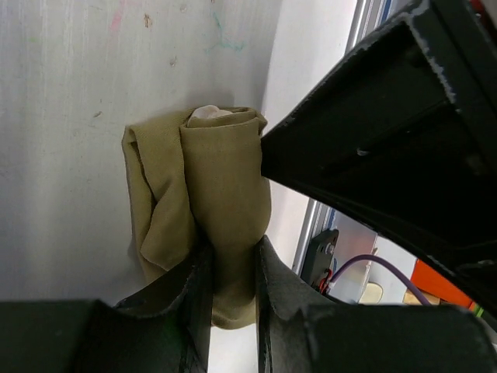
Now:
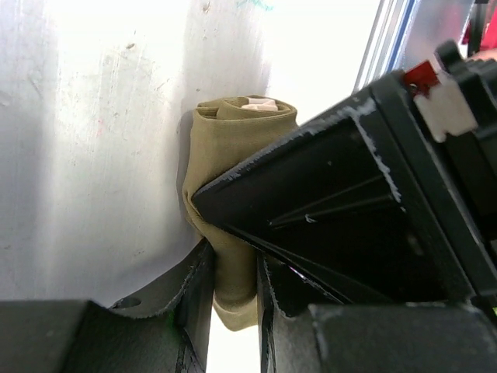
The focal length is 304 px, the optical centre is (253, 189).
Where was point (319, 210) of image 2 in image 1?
moved
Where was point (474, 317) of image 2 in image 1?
on the gripper
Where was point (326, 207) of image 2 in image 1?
moved
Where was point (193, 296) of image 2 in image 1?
on the gripper
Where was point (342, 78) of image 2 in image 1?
hidden
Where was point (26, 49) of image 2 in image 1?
out of view
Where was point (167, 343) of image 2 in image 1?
on the gripper
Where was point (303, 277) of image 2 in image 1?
on the gripper
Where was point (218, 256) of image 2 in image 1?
moved
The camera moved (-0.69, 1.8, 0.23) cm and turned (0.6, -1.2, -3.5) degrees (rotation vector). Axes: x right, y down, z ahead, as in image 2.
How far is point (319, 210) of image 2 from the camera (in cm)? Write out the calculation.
In image 1: it moved, so can't triangulate
Depth by eye ~ 8.7 cm
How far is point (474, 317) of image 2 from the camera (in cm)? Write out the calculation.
In image 1: it moves with the camera, so can't triangulate
Depth by eye ~ 3.3 cm
